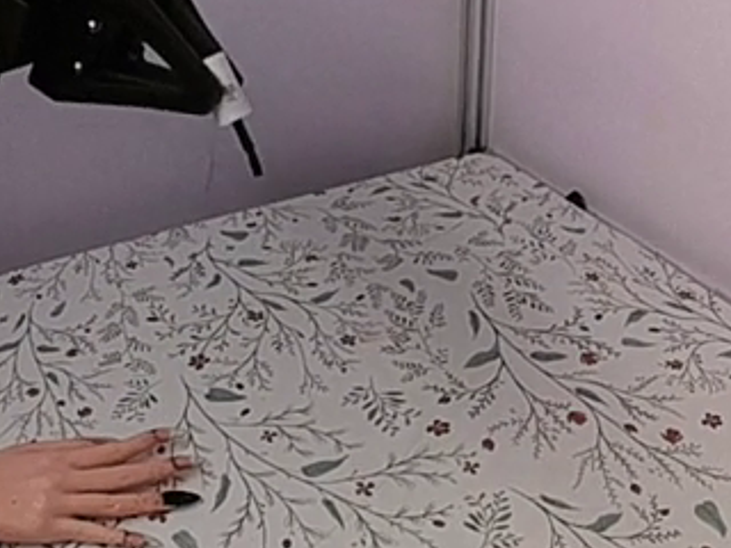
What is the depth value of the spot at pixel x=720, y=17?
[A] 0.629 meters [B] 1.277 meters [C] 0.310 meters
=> [A]
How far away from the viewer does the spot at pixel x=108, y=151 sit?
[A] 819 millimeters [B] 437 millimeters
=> [A]
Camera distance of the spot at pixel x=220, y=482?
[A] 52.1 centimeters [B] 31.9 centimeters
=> [A]
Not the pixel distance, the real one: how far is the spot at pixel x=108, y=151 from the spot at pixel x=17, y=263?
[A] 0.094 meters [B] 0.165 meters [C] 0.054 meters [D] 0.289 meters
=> [B]
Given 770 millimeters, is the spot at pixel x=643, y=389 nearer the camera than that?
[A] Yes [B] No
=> [A]
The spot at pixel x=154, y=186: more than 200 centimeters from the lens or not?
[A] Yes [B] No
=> [B]
